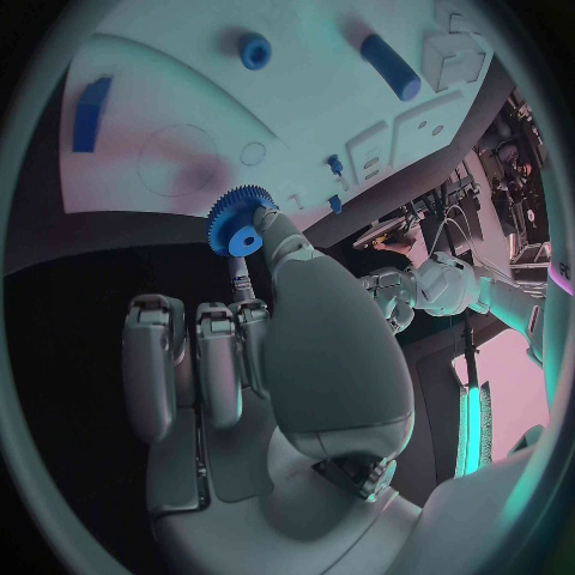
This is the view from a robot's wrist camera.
I'm trying to tell which is farther from the camera, the surface at <151, 219> or the surface at <355, 223>. Answer in a sentence.
Answer: The surface at <355, 223> is further.
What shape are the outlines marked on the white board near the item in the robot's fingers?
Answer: Circles
What's the camera depth reading for the board located at <167, 133>? No need to be exact. Answer in a sentence.
Answer: It's roughly 69 mm from the lens.
Depth check: which is nearer the camera, the surface at <260, 169> or the surface at <421, 358>? Answer in a sentence.
Answer: The surface at <260, 169> sits closer.
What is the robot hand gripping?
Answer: A blue gear
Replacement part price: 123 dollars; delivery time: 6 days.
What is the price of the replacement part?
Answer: 123 dollars
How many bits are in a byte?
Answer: Eight
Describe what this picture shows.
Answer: A robot hand holds a blue toothed gear near a white board with several blue parts on it, with another robot hand and some equipment in the background.
